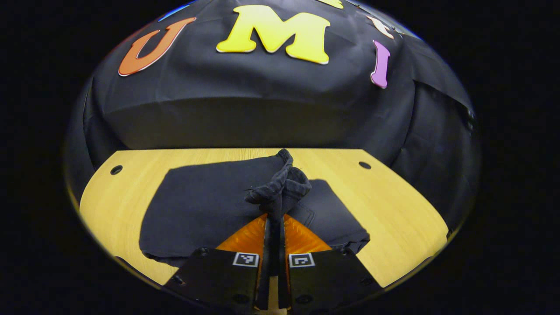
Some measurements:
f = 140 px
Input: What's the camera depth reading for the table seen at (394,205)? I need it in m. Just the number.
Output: 0.266
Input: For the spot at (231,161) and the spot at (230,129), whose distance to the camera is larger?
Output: spot at (230,129)
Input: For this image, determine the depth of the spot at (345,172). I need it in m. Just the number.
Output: 0.386
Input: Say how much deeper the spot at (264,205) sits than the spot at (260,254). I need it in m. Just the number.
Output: 0.069
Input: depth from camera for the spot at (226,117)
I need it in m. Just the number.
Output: 0.371
